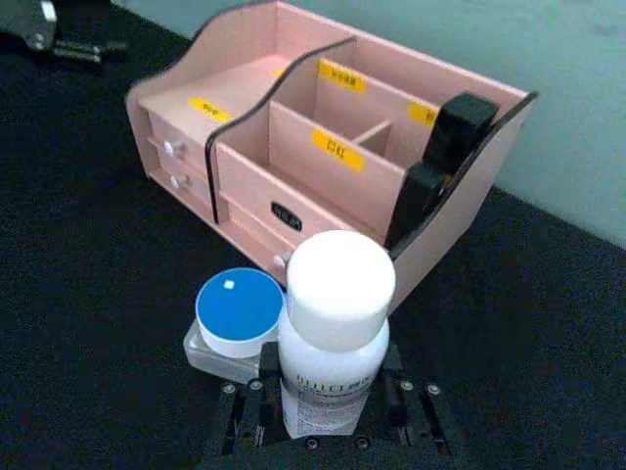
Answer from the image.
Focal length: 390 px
Measured from the camera, the closer of pixel 524,414 and pixel 109,72 is pixel 524,414.
The range from the camera to pixel 174,139 is 34 cm.
The distance between the lens and pixel 484,126 is 24 cm.
Of pixel 499,422 and pixel 589,270, the one in front from the camera's view is pixel 499,422.
Looking through the camera, pixel 221,132 is about 29 cm away.
The distance of pixel 221,132 from pixel 174,139 is about 7 cm.
Pixel 109,72 lies at a distance from pixel 589,270 of about 64 cm.
